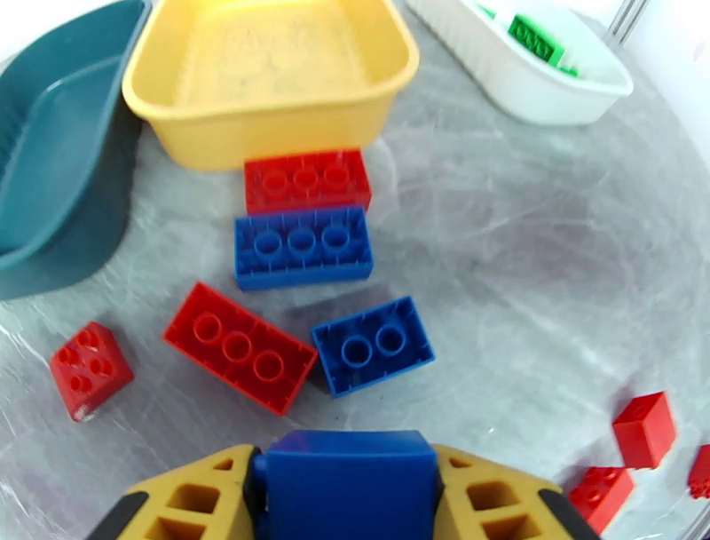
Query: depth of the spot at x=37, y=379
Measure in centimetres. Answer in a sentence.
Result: The spot at x=37, y=379 is at a depth of 15.2 cm.
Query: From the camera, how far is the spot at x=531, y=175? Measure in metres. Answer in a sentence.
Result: Measured from the camera, the spot at x=531, y=175 is 0.232 m away.
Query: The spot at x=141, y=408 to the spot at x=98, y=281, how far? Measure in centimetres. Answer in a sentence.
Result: Going straight from the spot at x=141, y=408 to the spot at x=98, y=281 covers 7.7 cm.
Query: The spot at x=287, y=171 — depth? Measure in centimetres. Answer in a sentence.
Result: The distance from the camera to the spot at x=287, y=171 is 19.4 cm.
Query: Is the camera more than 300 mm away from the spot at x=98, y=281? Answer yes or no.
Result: no
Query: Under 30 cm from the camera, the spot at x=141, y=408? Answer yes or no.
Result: yes
